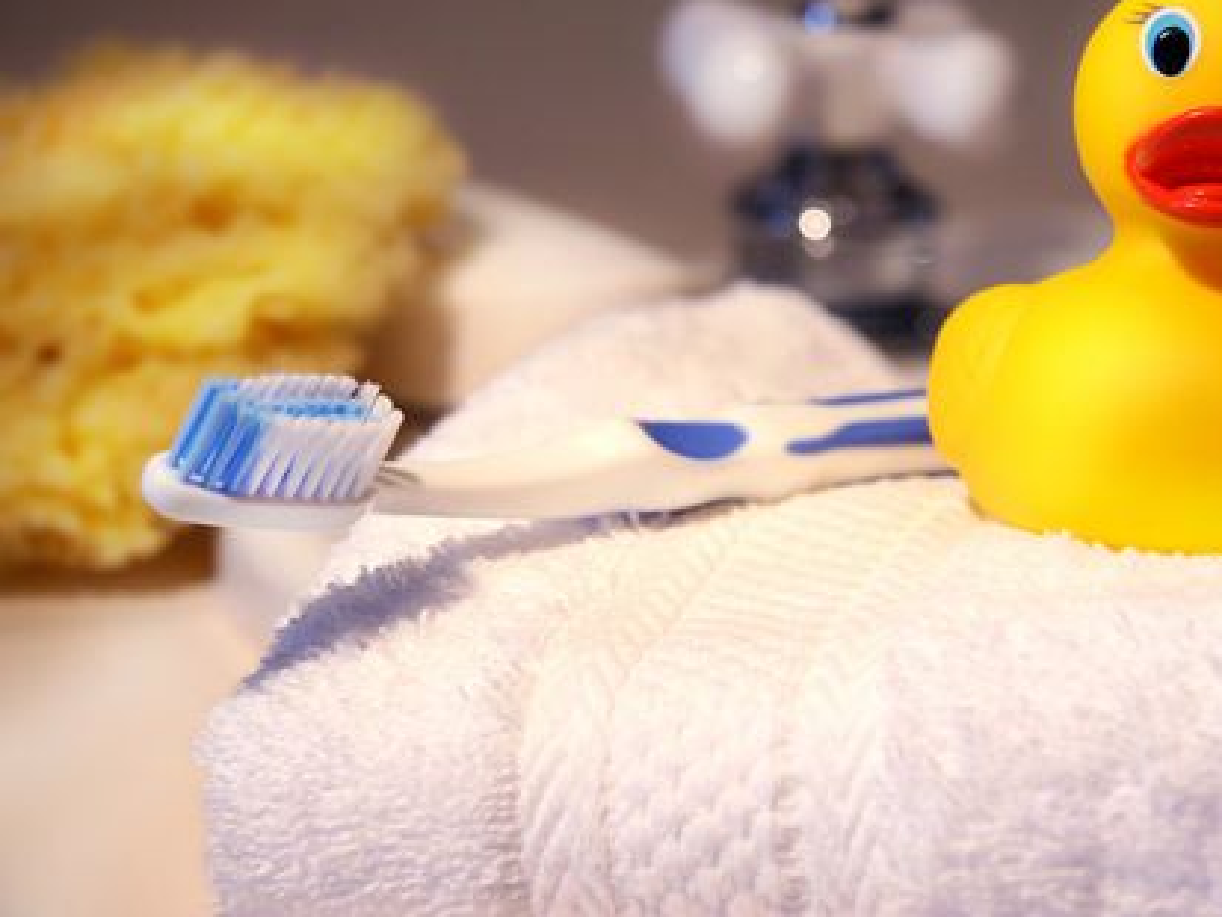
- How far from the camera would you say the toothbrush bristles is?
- Approx. 0.34 metres
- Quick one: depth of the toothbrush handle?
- Approx. 0.39 metres
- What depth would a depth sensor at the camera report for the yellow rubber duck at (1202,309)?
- Approx. 0.36 metres
